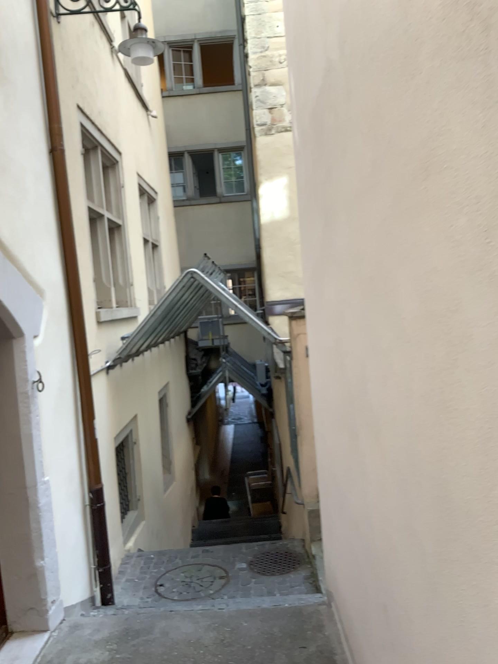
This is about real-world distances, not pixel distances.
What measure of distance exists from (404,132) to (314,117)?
1.54 meters

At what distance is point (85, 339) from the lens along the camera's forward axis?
438 centimetres

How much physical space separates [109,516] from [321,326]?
8.96 ft

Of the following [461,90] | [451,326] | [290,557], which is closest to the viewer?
[461,90]

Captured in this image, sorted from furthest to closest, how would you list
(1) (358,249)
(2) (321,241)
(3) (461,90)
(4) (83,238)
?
(4) (83,238) > (2) (321,241) > (1) (358,249) > (3) (461,90)

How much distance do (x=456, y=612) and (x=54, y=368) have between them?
3.32 m

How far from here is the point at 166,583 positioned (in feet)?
14.3

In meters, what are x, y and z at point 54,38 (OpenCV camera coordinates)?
(-1.44, -2.15, 4.11)

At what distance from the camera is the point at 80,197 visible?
4.45 meters

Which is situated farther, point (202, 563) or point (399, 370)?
point (202, 563)

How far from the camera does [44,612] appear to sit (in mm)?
3318

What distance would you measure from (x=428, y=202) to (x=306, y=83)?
6.52 ft

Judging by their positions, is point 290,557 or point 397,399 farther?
point 290,557

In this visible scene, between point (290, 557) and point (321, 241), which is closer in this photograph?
point (321, 241)

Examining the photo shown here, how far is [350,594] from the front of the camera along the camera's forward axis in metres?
2.63

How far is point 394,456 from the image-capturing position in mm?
1680

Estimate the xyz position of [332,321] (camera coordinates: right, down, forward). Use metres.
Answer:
(0.39, -0.04, 2.62)

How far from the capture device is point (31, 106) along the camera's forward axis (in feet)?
11.5

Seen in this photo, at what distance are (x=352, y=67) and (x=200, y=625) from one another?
317 cm

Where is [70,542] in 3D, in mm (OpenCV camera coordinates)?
(-1221, 1439, 3779)

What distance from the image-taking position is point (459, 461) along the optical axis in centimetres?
114

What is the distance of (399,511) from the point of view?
1.66 m

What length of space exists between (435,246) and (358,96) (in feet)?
2.62
